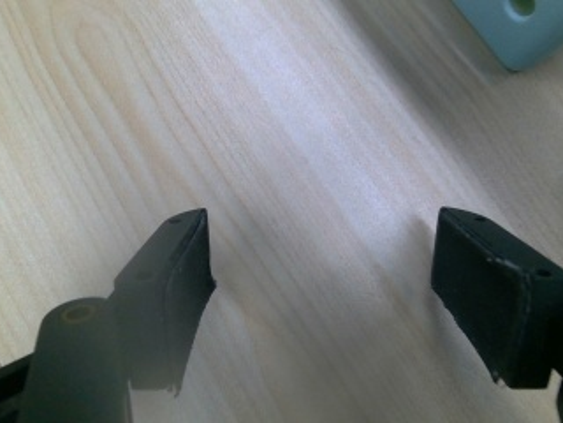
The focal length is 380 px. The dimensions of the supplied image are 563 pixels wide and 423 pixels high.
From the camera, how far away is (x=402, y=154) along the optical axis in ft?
0.379

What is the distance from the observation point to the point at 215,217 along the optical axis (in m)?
0.117

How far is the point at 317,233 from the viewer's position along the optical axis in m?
0.114

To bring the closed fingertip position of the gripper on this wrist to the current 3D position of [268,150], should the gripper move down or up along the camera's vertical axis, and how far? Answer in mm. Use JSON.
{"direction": "up", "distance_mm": 25}

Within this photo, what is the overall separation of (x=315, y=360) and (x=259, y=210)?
0.153ft

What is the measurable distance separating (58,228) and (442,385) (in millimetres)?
124

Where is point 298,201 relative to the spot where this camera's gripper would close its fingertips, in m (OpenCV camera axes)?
(-0.006, -0.009, 0.004)

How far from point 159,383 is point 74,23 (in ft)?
0.389

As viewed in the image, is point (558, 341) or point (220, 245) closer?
point (558, 341)

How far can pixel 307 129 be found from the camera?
0.388 ft

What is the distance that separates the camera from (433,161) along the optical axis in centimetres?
11.5

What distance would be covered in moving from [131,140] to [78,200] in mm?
25

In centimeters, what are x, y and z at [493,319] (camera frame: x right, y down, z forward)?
(4.0, 2.0, 7.1)

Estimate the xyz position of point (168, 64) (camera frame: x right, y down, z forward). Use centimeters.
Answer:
(-3.7, -4.7, 12.4)

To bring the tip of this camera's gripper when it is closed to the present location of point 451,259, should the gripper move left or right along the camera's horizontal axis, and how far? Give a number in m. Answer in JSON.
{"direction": "right", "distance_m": 0.027}

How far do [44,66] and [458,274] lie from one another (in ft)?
0.455

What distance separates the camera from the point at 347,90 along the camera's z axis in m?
0.119

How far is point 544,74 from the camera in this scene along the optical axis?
0.116 metres

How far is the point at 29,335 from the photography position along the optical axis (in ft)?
0.384

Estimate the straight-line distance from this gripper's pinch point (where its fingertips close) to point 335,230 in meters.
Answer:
0.006

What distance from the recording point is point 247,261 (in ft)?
0.377

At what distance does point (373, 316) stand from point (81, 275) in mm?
89

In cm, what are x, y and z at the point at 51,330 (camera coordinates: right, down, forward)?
(-3.7, 1.9, 6.1)

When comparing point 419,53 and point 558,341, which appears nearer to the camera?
point 558,341

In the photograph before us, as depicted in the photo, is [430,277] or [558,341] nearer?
[558,341]
